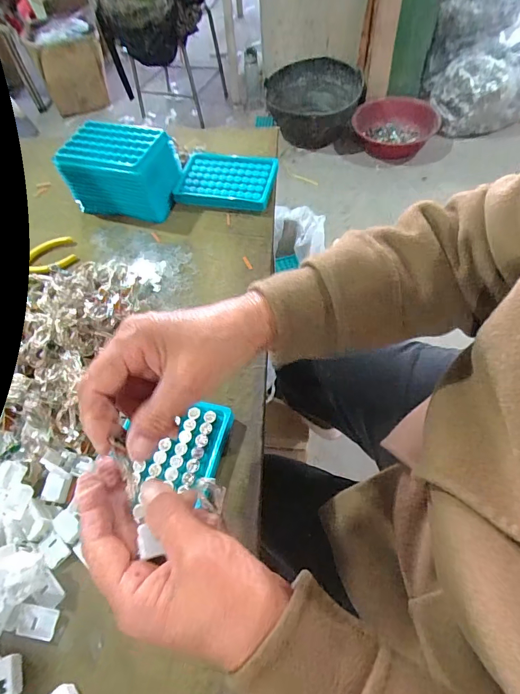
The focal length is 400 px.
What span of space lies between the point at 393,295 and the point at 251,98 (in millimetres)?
2207

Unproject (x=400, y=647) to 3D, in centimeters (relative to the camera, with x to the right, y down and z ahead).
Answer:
(12.9, 27.5, 36.5)

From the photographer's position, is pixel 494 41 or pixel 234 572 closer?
pixel 234 572

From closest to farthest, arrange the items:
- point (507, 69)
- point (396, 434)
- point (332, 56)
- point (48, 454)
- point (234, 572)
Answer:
point (234, 572), point (48, 454), point (396, 434), point (507, 69), point (332, 56)

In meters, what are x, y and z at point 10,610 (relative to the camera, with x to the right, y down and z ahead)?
(-0.184, 0.195, 0.295)

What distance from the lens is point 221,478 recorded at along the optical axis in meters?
0.36

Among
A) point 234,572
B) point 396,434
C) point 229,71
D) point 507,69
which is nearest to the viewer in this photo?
point 234,572

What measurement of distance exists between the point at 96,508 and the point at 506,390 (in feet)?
0.80

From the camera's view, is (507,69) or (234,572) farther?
(507,69)

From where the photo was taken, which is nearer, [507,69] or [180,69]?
[507,69]

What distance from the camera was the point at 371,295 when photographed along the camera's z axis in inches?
11.19

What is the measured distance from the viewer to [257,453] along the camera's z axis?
0.37m

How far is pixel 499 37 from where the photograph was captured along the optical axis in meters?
1.67

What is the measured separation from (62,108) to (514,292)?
2257mm

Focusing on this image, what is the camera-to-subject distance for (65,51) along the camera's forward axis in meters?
1.73

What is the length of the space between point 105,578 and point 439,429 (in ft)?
0.74

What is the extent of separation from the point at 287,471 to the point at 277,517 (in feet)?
0.19

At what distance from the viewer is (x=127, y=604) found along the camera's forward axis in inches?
7.90

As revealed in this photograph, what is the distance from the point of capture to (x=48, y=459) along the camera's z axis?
34.8 centimetres

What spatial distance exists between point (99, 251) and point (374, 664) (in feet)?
1.65

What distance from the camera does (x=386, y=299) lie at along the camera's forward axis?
0.945 ft

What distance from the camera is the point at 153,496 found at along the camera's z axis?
0.778ft

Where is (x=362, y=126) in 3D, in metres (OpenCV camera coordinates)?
(0.434, -0.932, 1.688)
